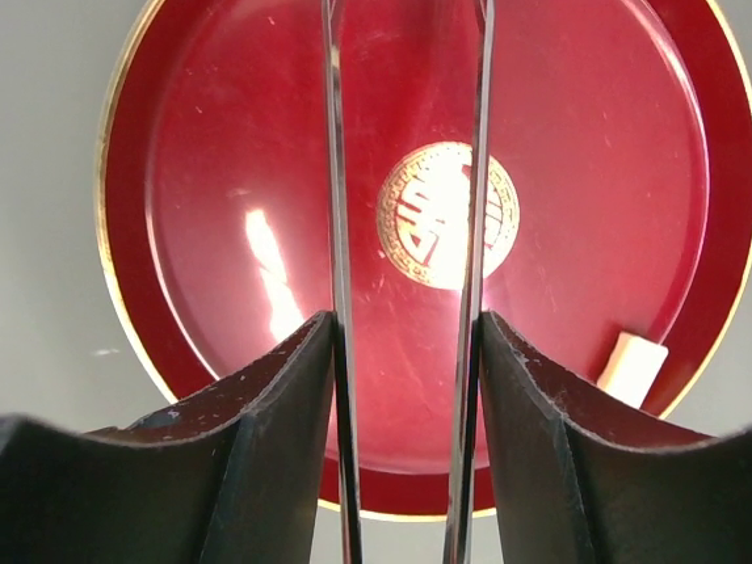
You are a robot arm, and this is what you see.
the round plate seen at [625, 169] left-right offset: right: 11 centimeters
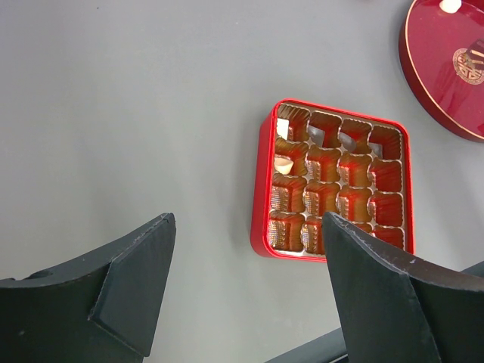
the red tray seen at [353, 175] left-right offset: right: 14 centimeters
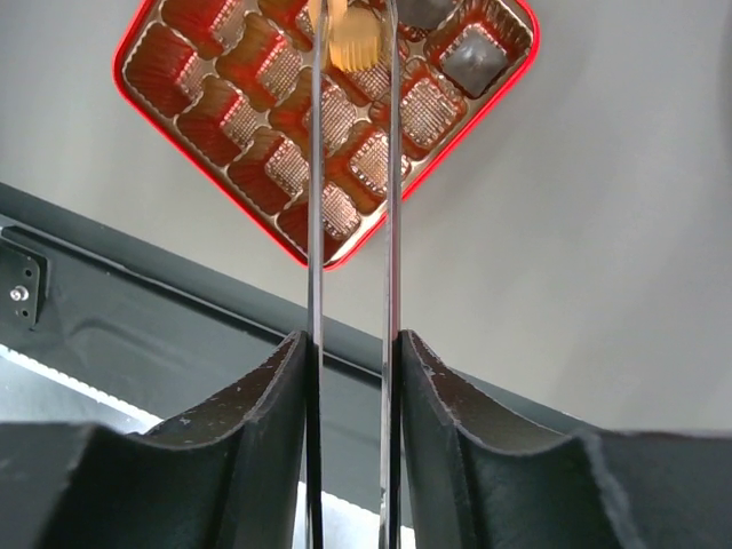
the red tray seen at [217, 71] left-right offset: left: 9 centimeters
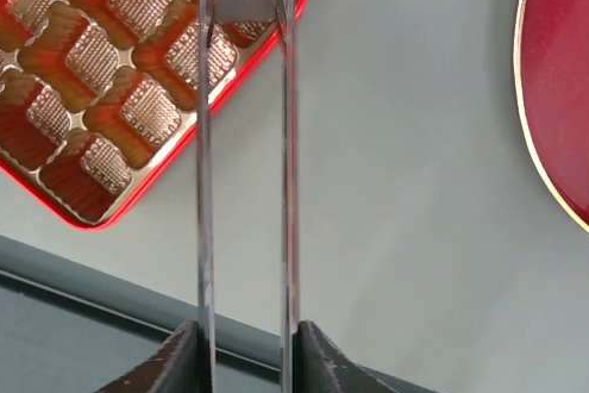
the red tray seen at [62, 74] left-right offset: left: 11 centimeters
